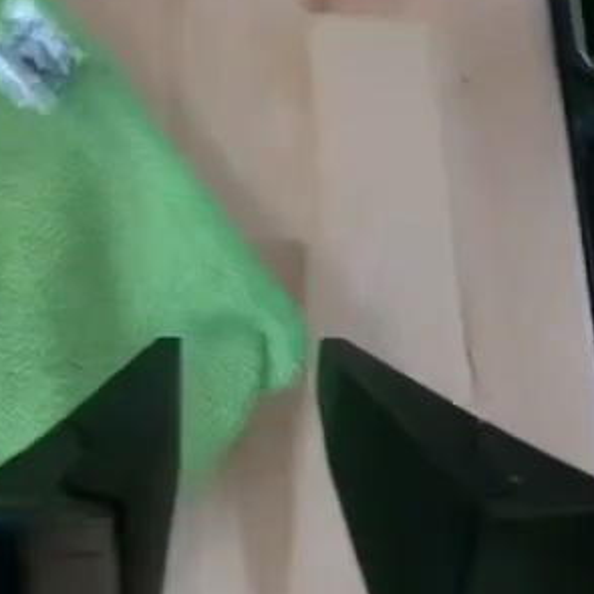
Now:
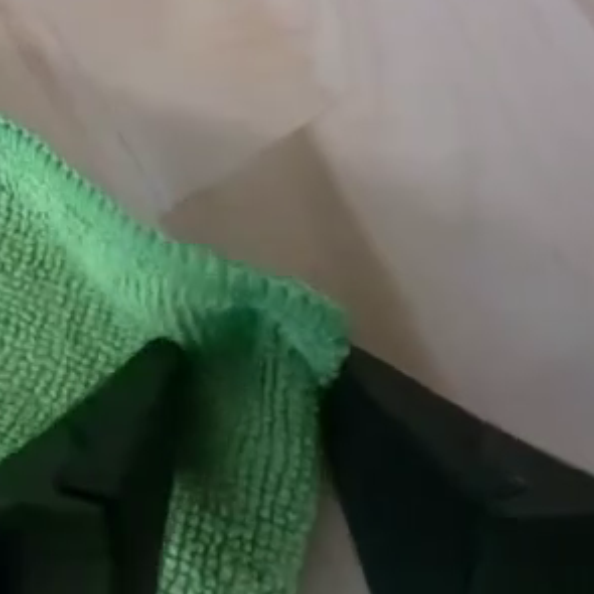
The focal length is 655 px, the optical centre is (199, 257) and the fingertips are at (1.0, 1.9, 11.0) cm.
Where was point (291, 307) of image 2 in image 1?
[279, 318]
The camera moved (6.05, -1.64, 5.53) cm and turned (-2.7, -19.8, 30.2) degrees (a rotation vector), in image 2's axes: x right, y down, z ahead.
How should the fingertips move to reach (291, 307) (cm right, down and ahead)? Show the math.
Same point in image 1: (279, 318)
Lens distortion: small
Corrected for the turn = (279, 318) rotated by (2.7, 19.8, -30.2) degrees = (533, 176)
Disparity in x = 533 - 291 = 242 px
Pixels from centre = 533 - 199 = 334 px
Depth = (focal length * move right - pixels from centre * move ahead) / disparity = (655 * 6.05 - 334 * 5.53) / 242 = (3962.75 - 1847.02) / 242 = 2115.73 / 242 = 8.7 cm
Right of the camera = (x - centre x) * depth / focal length = (291 - 199) * 8.7 / 655 = 1.2 cm
Down from the camera = (y - centre y) * depth / focal length = (307 - 257) * 8.7 / 655 = 0.7 cm
Offset = (right, down, depth) - fingertips = (1.2, 0.7, 8.7) - (1.0, 1.9, 11.0) = (0.2, -1.2, -2.3) cm
Between the fingers? no
